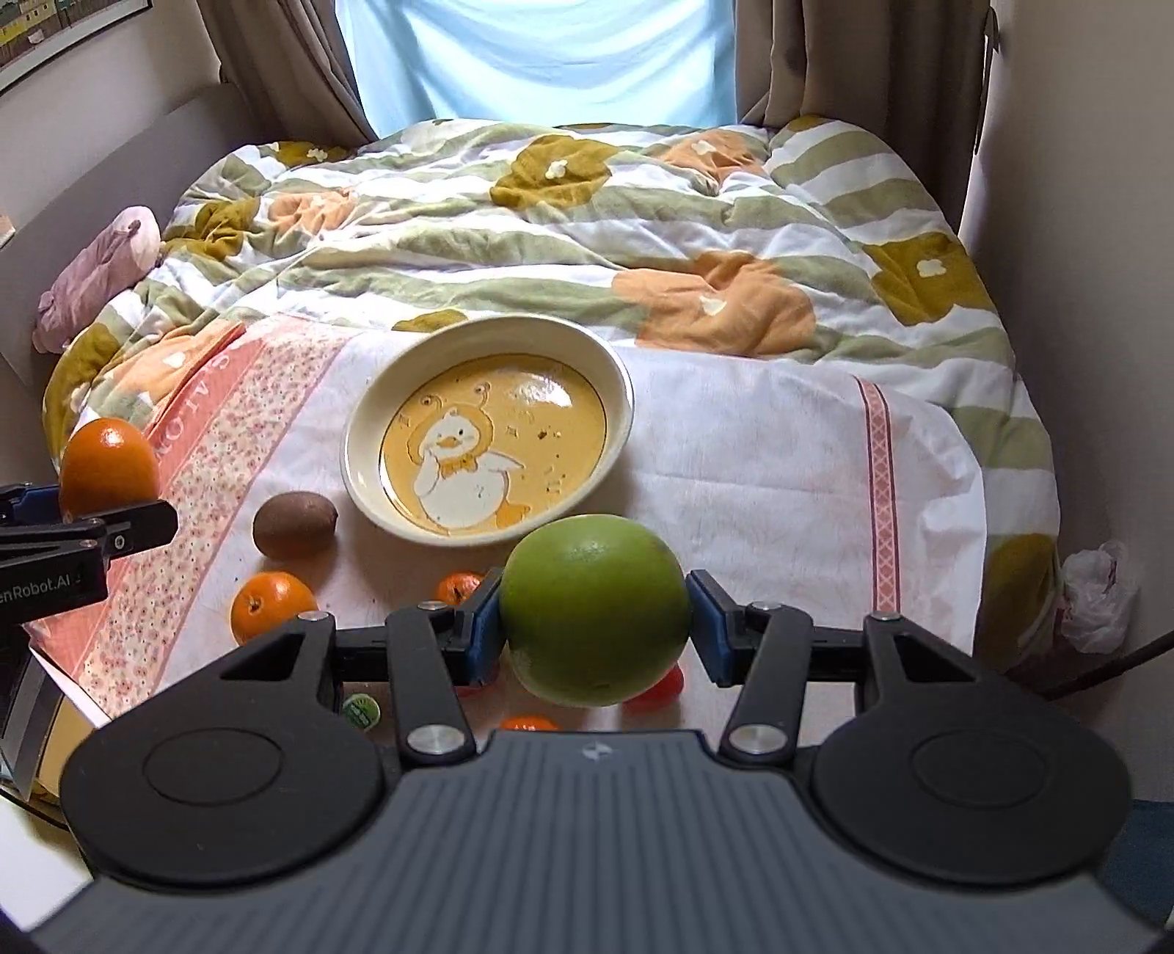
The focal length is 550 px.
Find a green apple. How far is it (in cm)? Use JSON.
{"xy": [596, 621], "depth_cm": 11.0}
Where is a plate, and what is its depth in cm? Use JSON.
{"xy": [621, 382], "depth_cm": 35.2}
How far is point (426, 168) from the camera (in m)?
1.12
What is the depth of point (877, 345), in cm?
63.2
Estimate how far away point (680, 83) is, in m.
1.22
